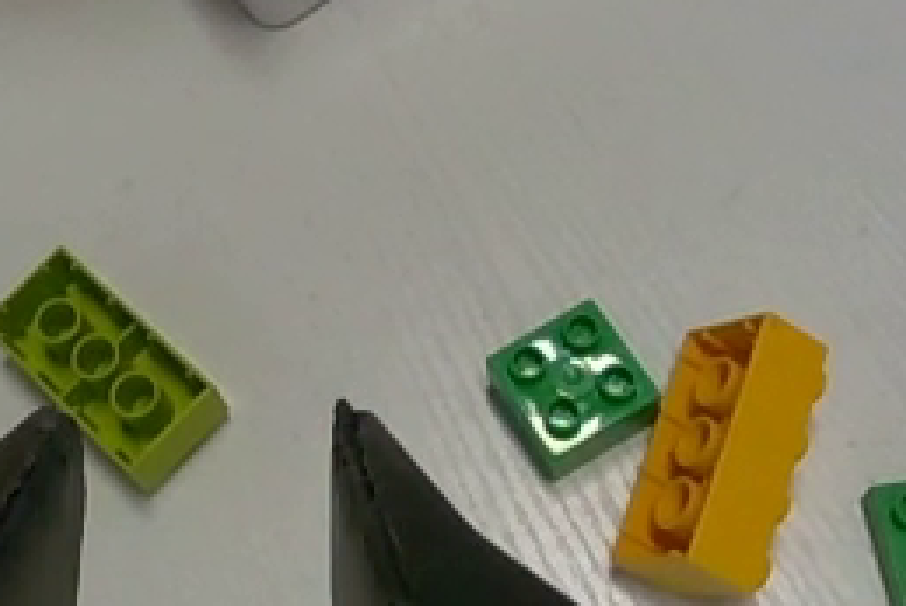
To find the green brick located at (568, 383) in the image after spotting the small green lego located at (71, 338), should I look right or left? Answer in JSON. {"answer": "right"}
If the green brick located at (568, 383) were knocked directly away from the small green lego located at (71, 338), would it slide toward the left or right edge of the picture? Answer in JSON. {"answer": "right"}
